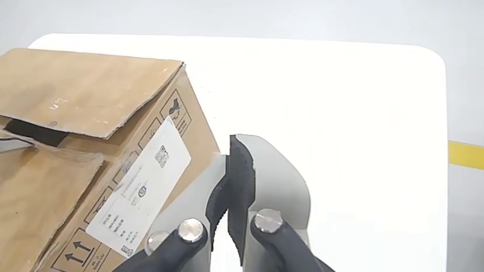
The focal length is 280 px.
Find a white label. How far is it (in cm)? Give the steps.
Location: (138, 186)
Endpoints: (106, 245), (181, 140)
Size in pixels = √((181 − 106)² + (245 − 140)²) = 129 px
True size ≈ 12.6 cm
Distance from the camera = focal length × true size / size in pixels = 280 × 12.6 / 129 = 27.3 cm
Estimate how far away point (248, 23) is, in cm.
170.4
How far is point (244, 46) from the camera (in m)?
0.55
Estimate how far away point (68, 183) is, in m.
0.22
